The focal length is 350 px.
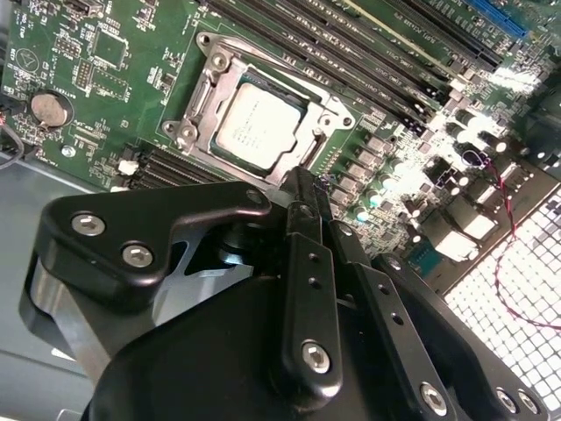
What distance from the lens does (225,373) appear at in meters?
0.061

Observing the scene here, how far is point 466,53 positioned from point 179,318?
7.92 inches

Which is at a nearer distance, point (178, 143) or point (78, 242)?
point (78, 242)

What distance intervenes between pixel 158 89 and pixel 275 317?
174mm

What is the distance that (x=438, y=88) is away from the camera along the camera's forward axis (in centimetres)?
19.9

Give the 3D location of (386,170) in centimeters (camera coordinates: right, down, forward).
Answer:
(7.1, -2.5, 22.9)

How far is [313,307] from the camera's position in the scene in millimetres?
74

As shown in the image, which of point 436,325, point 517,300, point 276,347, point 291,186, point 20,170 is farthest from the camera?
point 20,170

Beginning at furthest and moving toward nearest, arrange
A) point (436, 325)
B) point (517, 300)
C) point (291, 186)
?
point (517, 300) → point (291, 186) → point (436, 325)

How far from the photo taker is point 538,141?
0.216 meters

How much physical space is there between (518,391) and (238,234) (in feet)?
0.265

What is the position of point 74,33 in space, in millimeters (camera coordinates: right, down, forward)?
(-112, -96, 188)

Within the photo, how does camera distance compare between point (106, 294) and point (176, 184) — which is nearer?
point (106, 294)

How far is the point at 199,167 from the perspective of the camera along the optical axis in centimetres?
22.7

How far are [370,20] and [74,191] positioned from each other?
0.207 m

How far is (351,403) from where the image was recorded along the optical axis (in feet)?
0.213

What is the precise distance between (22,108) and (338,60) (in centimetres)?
18.9

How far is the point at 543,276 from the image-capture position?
0.183 metres

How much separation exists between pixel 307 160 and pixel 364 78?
0.192ft

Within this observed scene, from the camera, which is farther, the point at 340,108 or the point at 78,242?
the point at 340,108

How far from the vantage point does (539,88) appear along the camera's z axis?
8.00 inches

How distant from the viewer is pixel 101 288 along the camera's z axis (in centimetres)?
6.7

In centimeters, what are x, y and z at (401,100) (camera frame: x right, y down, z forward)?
(7.2, -6.4, 20.3)
